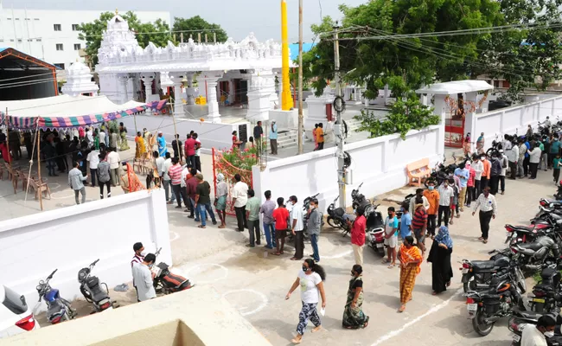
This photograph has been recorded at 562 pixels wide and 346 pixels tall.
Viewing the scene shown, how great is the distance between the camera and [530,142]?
16.7 meters

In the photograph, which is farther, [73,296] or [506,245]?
[506,245]

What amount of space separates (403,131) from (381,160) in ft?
4.37

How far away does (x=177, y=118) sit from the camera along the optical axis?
22812 mm

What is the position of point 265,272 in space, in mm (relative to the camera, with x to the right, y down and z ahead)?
(-312, 1949, 9523)

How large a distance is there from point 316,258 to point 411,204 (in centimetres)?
249

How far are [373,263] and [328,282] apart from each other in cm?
127

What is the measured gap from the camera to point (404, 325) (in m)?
7.55

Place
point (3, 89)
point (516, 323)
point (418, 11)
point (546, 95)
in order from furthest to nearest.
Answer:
point (3, 89), point (546, 95), point (418, 11), point (516, 323)

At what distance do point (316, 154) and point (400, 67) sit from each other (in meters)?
6.40

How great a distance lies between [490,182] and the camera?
1403 centimetres

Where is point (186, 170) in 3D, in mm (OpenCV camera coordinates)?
(-2390, -55, 12320)

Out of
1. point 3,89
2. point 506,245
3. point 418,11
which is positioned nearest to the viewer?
point 506,245

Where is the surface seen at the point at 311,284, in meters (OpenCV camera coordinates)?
(0.43, 1.56, 6.86)

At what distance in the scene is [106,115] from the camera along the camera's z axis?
1553 centimetres

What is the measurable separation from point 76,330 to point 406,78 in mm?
15521

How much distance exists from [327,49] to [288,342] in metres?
12.7

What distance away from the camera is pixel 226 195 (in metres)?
11.6

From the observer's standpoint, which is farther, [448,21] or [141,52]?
[141,52]

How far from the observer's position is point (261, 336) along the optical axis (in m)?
2.86

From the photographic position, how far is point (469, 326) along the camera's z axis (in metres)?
7.48

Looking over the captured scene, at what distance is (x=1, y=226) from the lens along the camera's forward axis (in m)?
7.73
